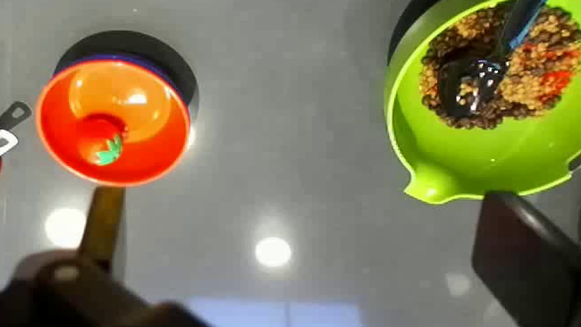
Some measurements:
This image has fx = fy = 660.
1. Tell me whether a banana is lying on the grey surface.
No, there is no banana on the grey surface.
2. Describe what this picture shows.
An orange bowl holding a red object with a green top and a lime-green bowl holding brown and tan beads or grains with a dark utensil sit on a shiny grey surface, with dark gripper parts at the bottom.
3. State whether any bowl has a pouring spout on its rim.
Yes, one of the bowls has a pouring spout on its rim.
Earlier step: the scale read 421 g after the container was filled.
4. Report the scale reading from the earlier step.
421 g
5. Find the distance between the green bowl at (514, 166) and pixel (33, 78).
44.5 centimetres
